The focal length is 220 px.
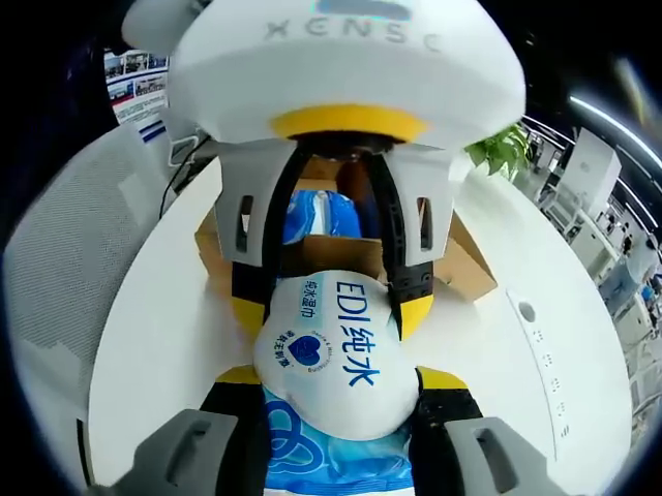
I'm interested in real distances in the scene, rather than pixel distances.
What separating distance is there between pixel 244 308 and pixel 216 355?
99 millimetres

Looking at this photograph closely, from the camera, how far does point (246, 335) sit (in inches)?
7.24

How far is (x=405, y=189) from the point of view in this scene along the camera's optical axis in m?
0.083

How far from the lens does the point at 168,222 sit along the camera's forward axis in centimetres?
27.7

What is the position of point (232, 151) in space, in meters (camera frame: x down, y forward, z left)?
(-0.046, 0.071, 0.044)

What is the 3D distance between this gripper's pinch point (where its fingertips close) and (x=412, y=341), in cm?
9.7

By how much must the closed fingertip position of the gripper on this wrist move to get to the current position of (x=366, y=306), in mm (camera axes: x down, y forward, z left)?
(-34, -12, -2)

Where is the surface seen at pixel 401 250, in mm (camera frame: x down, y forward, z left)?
(-7, 100, -28)

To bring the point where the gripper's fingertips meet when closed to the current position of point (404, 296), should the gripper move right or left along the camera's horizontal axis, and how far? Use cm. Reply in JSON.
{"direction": "right", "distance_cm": 2.2}

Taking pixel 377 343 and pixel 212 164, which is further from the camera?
pixel 212 164

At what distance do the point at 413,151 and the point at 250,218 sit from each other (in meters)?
0.074

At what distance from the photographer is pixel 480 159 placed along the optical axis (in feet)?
1.384

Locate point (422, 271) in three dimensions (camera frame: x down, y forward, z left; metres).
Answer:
(0.003, 0.106, -0.041)

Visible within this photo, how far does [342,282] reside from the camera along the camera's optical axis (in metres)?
0.128

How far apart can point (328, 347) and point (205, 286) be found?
19.3 centimetres

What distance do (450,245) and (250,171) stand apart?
0.140 metres

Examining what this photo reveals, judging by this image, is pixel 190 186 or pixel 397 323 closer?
pixel 397 323

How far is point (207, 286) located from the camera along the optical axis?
0.693ft

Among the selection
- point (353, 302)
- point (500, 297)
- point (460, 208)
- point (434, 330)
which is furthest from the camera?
point (460, 208)

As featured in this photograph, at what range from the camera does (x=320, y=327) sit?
9.8 centimetres

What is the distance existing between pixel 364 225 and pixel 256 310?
151 millimetres

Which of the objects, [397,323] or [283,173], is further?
[397,323]

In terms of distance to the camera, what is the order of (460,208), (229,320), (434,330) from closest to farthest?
(229,320) → (434,330) → (460,208)

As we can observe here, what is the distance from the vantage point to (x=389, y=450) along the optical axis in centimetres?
6.1

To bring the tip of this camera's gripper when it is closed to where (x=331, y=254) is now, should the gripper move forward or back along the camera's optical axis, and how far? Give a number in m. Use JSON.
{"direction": "forward", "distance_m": 0.035}

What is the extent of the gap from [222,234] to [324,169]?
1.123 ft

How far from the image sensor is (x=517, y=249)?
1.180ft
